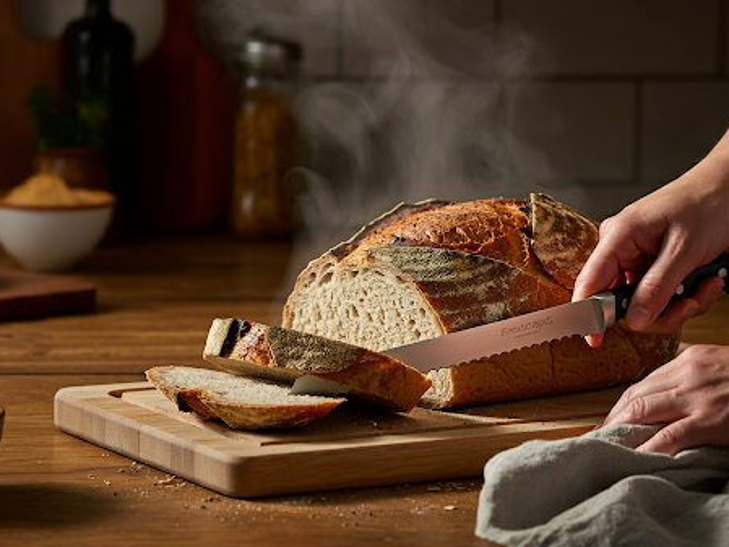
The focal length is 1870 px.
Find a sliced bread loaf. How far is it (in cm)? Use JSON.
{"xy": [468, 291], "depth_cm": 133.0}
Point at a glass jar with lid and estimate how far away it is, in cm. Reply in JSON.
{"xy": [265, 137], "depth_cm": 209.4}
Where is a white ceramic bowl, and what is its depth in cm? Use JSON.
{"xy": [47, 231], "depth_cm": 184.0}
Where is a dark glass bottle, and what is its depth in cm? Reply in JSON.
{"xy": [104, 85], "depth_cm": 208.5}
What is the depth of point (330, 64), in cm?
217.8
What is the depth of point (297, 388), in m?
1.276
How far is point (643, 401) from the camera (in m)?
1.229
